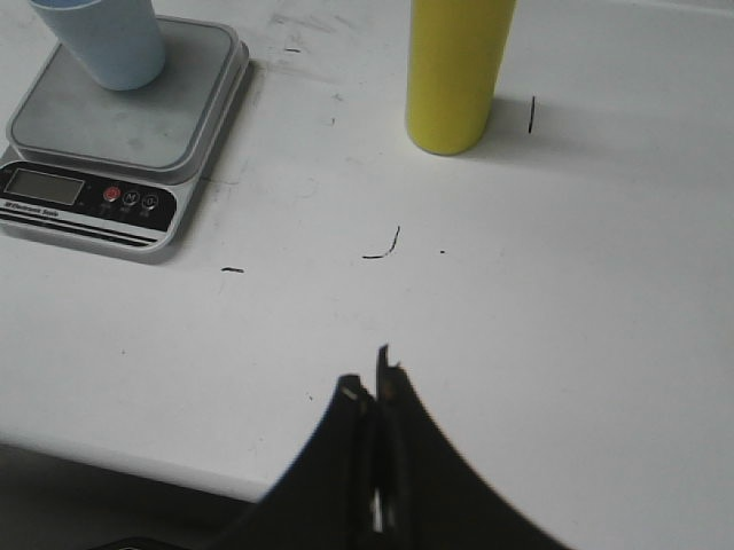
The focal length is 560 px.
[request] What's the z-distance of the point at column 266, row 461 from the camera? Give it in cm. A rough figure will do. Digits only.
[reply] 34
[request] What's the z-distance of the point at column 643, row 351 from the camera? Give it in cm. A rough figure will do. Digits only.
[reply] 36
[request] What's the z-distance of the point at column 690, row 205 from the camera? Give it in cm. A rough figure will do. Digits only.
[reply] 41
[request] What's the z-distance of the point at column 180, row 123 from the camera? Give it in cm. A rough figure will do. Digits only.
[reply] 41
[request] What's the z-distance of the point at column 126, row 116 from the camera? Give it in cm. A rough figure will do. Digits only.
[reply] 42
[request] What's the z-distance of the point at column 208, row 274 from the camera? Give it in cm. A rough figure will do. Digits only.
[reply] 40
